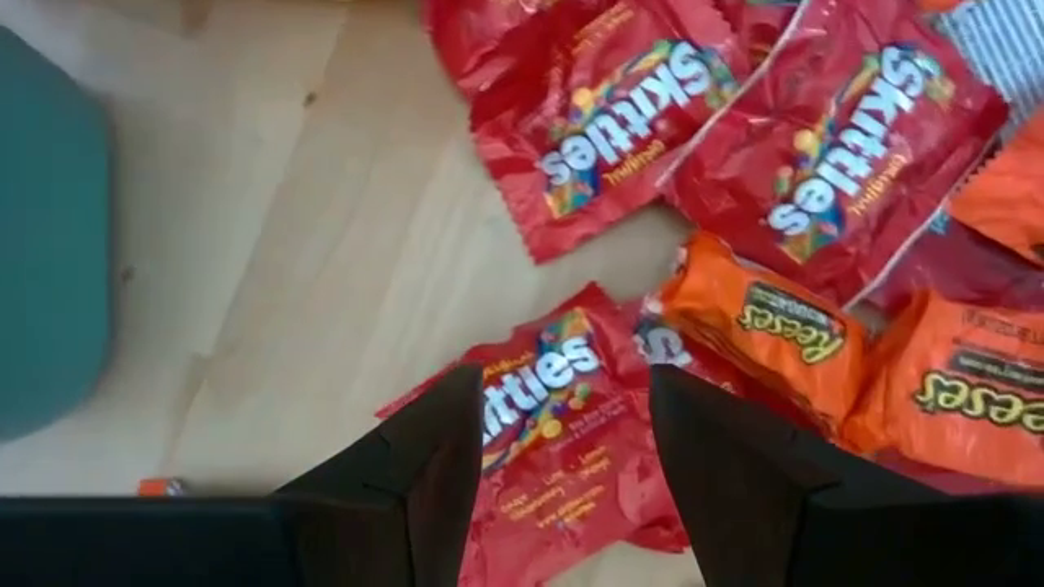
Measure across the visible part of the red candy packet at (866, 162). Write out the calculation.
Real size: about 6.6 cm
Edge pixels: (756, 74), (931, 215)
Size in the image = sqrt((931 - 756)^2 + (215 - 74)^2) = 225 px
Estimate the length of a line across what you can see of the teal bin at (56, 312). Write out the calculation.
Real size: about 10.5 cm
Edge pixels: (56, 67), (56, 418)
Size in the image = 418 - 67 = 351 px
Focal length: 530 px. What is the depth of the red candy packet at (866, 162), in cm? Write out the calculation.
Distance = focal length * real size / size in the image = 530 * 6.6 / 225 = 15.5 cm
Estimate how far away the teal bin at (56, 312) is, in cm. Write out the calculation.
Distance = focal length * real size / size in the image = 530 * 10.5 / 351 = 15.9 cm
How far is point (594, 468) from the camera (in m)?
0.146
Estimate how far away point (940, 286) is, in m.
0.156
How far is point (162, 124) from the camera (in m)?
0.179
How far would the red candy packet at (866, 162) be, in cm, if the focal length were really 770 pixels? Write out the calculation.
Distance = focal length * real size / size in the image = 770 * 6.6 / 225 = 22.6 cm
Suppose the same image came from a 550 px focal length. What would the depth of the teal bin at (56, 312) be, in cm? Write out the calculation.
Distance = focal length * real size / size in the image = 550 * 10.5 / 351 = 16.5 cm
